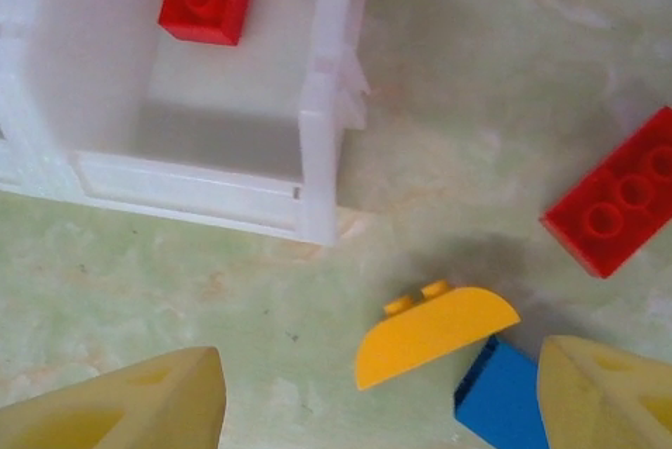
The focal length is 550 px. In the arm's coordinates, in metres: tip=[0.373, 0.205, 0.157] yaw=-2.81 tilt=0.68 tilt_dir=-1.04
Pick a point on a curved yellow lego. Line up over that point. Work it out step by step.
Curved yellow lego: pixel (433, 332)
Spot straight below the gripper: (426, 320)
Gap right in the image ≈ 0.003 m
Gap up in the image ≈ -0.004 m
Image right, in the arm's axes = (cos(yaw), sin(yaw)) = (cos(-2.81), sin(-2.81)) = (-0.946, -0.326)
Image up, in the arm's axes = (-sin(yaw), cos(yaw)) = (0.326, -0.946)
Move = gap right * image right + gap up * image up = 0.003 * (-0.946, -0.326) + (-0.004) * (0.326, -0.946) = (-0.004, 0.003) m
New position = tip + move = (0.373, 0.205) + (-0.004, 0.003) = (0.369, 0.208) m
Length of the move = sqrt((-0.004)^2 + 0.003^2) = 0.005 m
Lined up already (within 0.02 m)? 0.005 < 0.02, so yes
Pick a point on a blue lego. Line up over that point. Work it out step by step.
Blue lego: pixel (506, 406)
Spot straight below the gripper: (426, 320)
Gap right in the image ≈ 0.027 m
Gap up in the image ≈ -0.029 m
Image right, in the arm's axes = (cos(yaw), sin(yaw)) = (cos(-2.81), sin(-2.81)) = (-0.946, -0.326)
Image up, in the arm's axes = (-sin(yaw), cos(yaw)) = (0.326, -0.946)
Move = gap right * image right + gap up * image up = 0.027 * (-0.946, -0.326) + (-0.029) * (0.326, -0.946) = (-0.035, 0.019) m
New position = tip + move = (0.373, 0.205) + (-0.035, 0.019) = (0.338, 0.224) m
Length of the move = sqrt((-0.035)^2 + 0.019^2) = 0.040 m
Lined up already (within 0.02 m)? 0.040 >= 0.02, so no
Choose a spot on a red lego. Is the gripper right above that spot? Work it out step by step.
Red lego: pixel (636, 190)
Spot straight below the gripper: (426, 320)
Gap right in the image ≈ 0.081 m
Gap up in the image ≈ 0.046 m
Image right, in the arm's axes = (cos(yaw), sin(yaw)) = (cos(-2.81), sin(-2.81)) = (-0.946, -0.326)
Image up, in the arm's axes = (-sin(yaw), cos(yaw)) = (0.326, -0.946)
Move = gap right * image right + gap up * image up = 0.081 * (-0.946, -0.326) + 0.046 * (0.326, -0.946) = (-0.062, -0.070) m
New position = tip + move = (0.373, 0.205) + (-0.062, -0.070) = (0.311, 0.135) m
Length of the move = sqrt((-0.062)^2 + (-0.070)^2) = 0.094 m
Lined up (within 0.02 m)? 0.094 >= 0.02, so no
